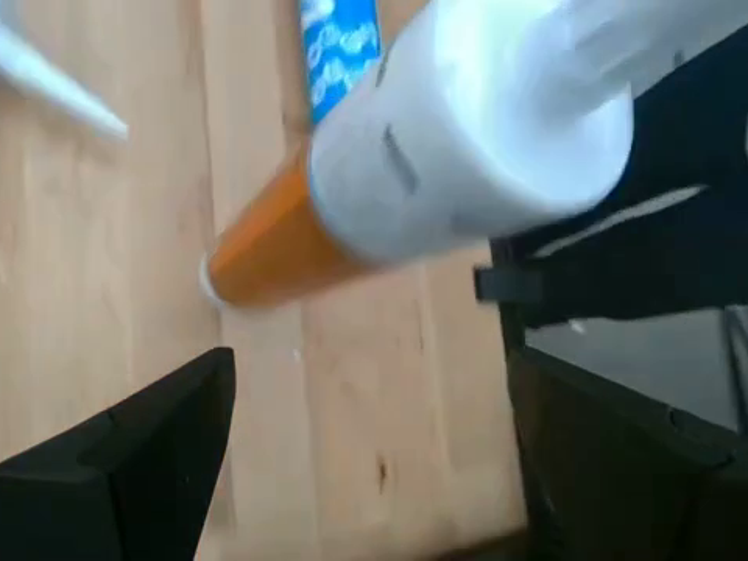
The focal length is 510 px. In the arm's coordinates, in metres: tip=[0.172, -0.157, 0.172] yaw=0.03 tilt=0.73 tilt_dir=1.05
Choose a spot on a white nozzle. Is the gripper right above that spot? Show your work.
White nozzle: at (5, 52)
Going straight down, the gripper lands at: (208, 399)
Error right in the image ≈ -0.108 m
Error up in the image ≈ 0.149 m
Image right, in the arm's axes = (cos(yaw), sin(yaw)) = (cos(0.03), sin(0.03)) = (1.000, 0.030)
Image up, in the arm's axes = (-sin(yaw), cos(yaw)) = (-0.030, 1.000)
Move = error right × image right + error up × image up = -0.108 × (1.000, 0.030) + 0.149 × (-0.030, 1.000) = (-0.112, 0.146) m
Target = tip + move = (0.172, -0.157) + (-0.112, 0.146) = (0.060, -0.011) m
Distance to move = √((-0.112)² + 0.146²) = 0.184 m
Lined up (within 0.02 m)? 0.184 ≥ 0.02, so no
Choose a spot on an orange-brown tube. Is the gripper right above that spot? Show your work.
Orange-brown tube: at (279, 257)
Going straight down, the gripper lands at: (208, 399)
Error right in the image ≈ -0.004 m
Error up in the image ≈ 0.042 m
Image right, in the arm's axes = (cos(yaw), sin(yaw)) = (cos(0.03), sin(0.03)) = (1.000, 0.030)
Image up, in the arm's axes = (-sin(yaw), cos(yaw)) = (-0.030, 1.000)
Move = error right × image right + error up × image up = -0.004 × (1.000, 0.030) + 0.042 × (-0.030, 1.000) = (-0.005, 0.042) m
Target = tip + move = (0.172, -0.157) + (-0.005, 0.042) = (0.167, -0.115) m
Distance to move = √((-0.005)² + 0.042²) = 0.042 m
Lined up (within 0.02 m)? 0.042 ≥ 0.02, so no
